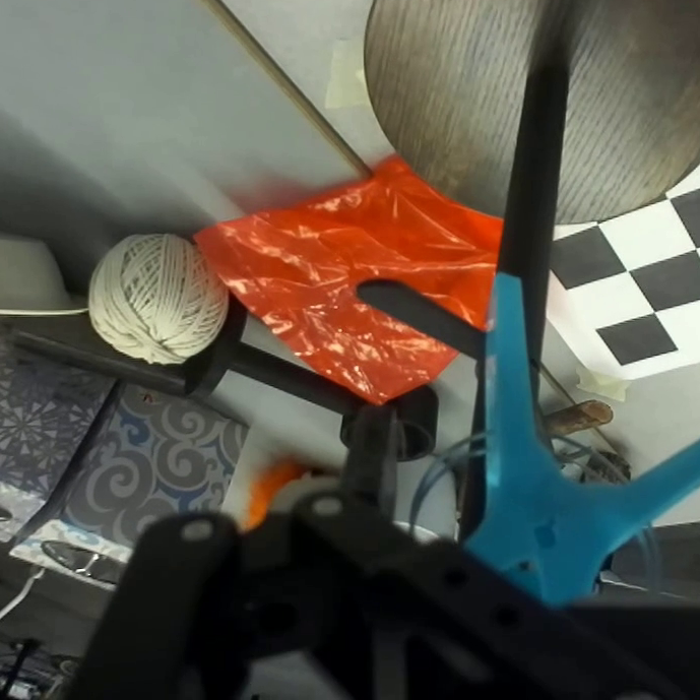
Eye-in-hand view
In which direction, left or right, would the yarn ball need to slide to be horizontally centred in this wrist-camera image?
Right.
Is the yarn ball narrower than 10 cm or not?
Yes.
